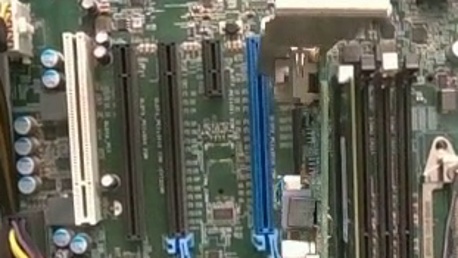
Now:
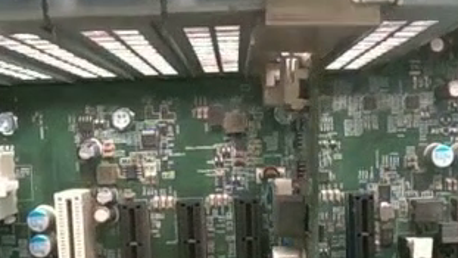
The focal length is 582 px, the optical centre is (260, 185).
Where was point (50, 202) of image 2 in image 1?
[59, 44]
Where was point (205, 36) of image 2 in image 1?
out of view
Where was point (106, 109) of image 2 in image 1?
out of view
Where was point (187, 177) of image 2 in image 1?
[166, 29]
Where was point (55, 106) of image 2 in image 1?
out of view
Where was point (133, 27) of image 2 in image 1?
out of view
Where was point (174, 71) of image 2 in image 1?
out of view
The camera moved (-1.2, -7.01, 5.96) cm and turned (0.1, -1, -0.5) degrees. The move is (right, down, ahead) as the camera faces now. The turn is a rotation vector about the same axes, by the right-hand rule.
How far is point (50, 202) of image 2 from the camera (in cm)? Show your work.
Same point in image 1: (59, 44)
Lens distortion: small
Corrected for the turn = (59, 44) rotated by (-0.1, 1, 0.5) degrees = (72, 44)
Shift in y = 44 - 202 = -158 px
Pixels from centre = 44 - 185 = -141 px
Depth = (focal length * move down - pixels from centre * move ahead) / shift = (582 * (-7.01) - (-141) * 5.96) / (-158) = (-4079.82 - (-840.36)) / (-158) = -3239.46 / (-158) = 20.5 cm
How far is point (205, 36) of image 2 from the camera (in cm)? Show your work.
Same point in image 1: out of view, so can't triangulate
Estimated depth ~ 12.6 cm
